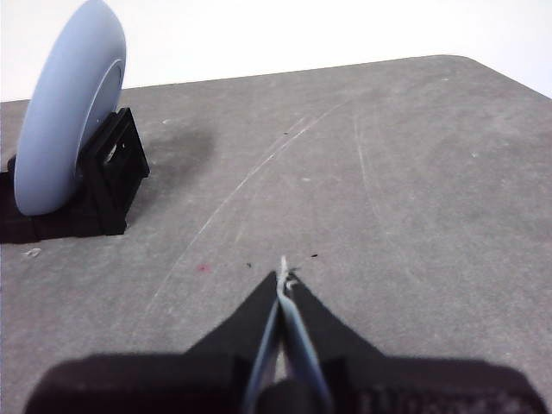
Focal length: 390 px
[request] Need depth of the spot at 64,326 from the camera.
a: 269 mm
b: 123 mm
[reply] a
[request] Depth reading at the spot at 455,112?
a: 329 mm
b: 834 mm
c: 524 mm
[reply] c
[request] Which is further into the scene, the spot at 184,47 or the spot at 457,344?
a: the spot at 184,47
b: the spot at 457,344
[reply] a
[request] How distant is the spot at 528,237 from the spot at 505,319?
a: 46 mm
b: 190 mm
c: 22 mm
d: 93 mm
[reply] d
